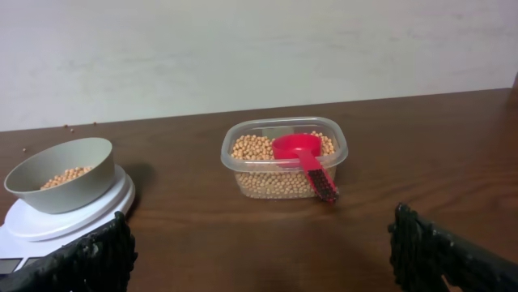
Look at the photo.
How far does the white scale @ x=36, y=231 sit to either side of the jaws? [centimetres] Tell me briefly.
Around 25.3 cm to the left.
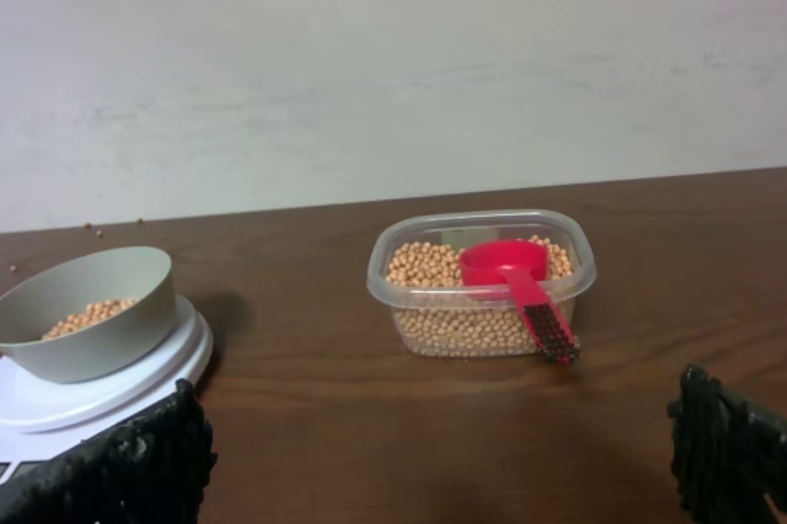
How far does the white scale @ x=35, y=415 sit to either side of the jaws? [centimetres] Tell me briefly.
Around 25.3 cm to the left.
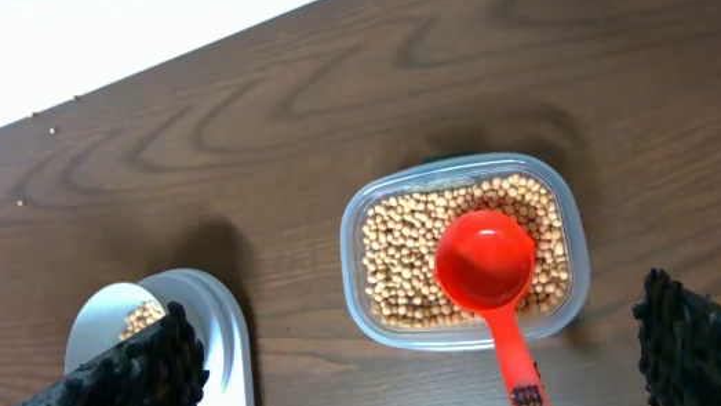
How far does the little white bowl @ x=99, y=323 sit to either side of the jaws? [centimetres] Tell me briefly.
Around 26.7 cm to the left.
